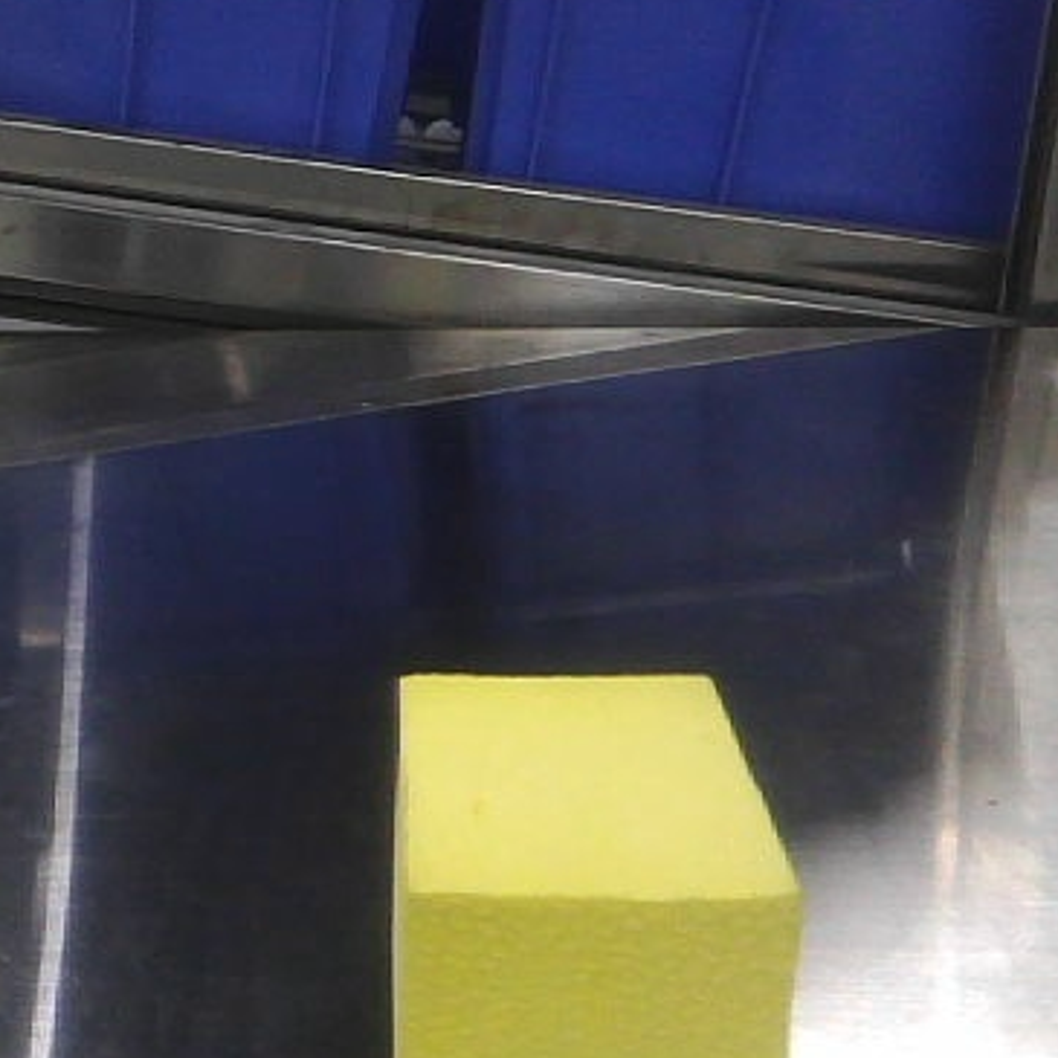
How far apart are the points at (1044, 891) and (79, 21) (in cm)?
61.9
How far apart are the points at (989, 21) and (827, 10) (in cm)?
7.8
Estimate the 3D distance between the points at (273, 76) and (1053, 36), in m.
0.37
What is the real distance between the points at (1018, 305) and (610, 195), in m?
0.21
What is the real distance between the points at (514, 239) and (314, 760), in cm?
44.0
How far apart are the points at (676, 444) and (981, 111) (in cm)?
22.4
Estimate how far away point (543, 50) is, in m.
0.72
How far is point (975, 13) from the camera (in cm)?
70.3
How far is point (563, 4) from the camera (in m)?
0.71
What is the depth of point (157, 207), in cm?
71.8
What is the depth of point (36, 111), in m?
0.74
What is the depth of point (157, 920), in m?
0.29
